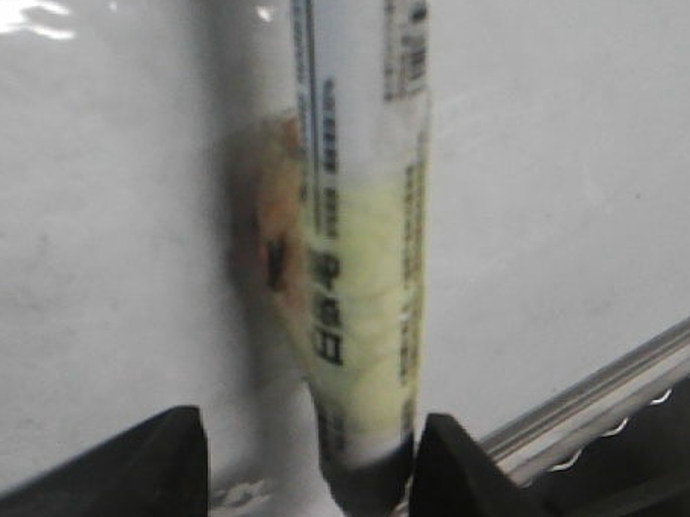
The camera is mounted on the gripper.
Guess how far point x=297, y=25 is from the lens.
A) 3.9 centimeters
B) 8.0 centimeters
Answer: B)
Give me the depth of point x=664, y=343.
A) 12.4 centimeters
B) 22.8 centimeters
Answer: B)
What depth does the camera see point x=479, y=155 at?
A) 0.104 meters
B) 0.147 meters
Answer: B)
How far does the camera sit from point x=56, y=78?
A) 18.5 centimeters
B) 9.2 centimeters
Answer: B)
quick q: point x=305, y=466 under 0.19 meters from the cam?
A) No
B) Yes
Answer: B)
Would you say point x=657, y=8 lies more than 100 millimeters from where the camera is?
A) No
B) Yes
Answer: B)
